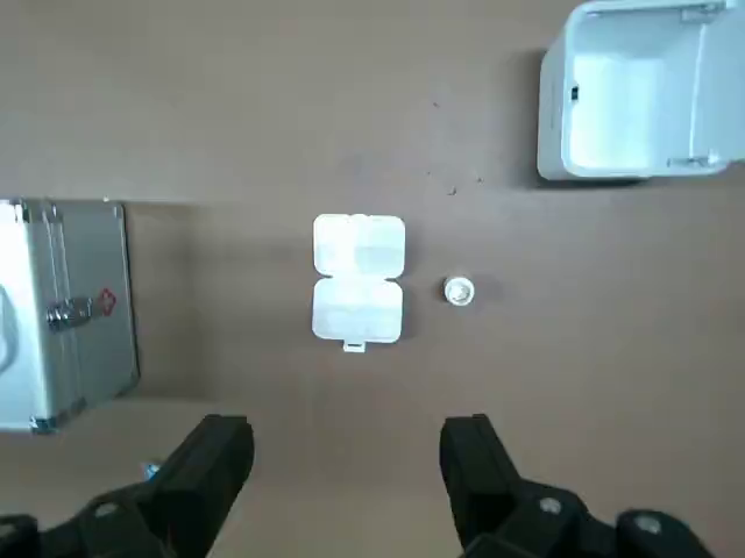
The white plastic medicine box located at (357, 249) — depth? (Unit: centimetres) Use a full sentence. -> Looking through the camera, the white plastic medicine box located at (357, 249) is about 54.4 cm away.
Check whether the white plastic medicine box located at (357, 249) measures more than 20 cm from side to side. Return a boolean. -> False
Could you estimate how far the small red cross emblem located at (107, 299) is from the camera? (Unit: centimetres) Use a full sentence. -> The depth of the small red cross emblem located at (107, 299) is 55.1 cm.
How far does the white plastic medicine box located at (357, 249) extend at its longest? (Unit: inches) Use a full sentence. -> In the real world, the longest dimension of the white plastic medicine box located at (357, 249) is about 6.4 in.
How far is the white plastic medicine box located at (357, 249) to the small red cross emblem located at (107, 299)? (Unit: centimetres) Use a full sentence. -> Taking depth into account, the white plastic medicine box located at (357, 249) and the small red cross emblem located at (107, 299) are 31.5 cm apart.
